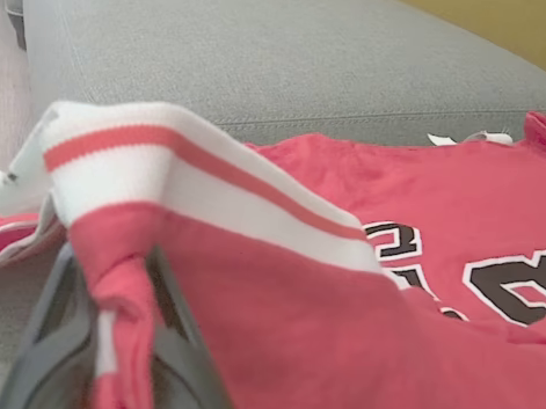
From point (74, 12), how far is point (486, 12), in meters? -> 0.563 m
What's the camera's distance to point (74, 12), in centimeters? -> 72.7 cm
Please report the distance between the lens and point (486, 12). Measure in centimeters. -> 87.7 cm
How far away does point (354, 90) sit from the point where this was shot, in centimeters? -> 58.2 cm
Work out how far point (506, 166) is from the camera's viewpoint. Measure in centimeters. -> 39.3 cm
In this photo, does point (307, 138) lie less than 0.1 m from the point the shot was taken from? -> Nope
